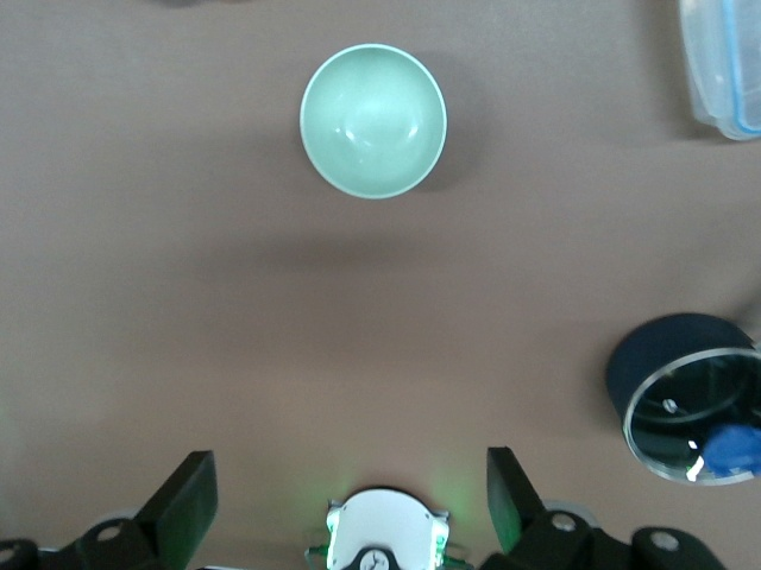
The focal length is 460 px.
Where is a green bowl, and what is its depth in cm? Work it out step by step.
Pixel: (373, 112)
Edge pixels: (373, 44), (373, 197)
Span in pixels = 197 − 44 = 153 px
Actual span ≈ 14.0 cm
Distance = focal length × actual span / span in pixels = 460 × 14.0 / 153 = 42.1 cm
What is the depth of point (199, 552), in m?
0.816
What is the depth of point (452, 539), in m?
0.715
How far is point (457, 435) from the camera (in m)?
0.625
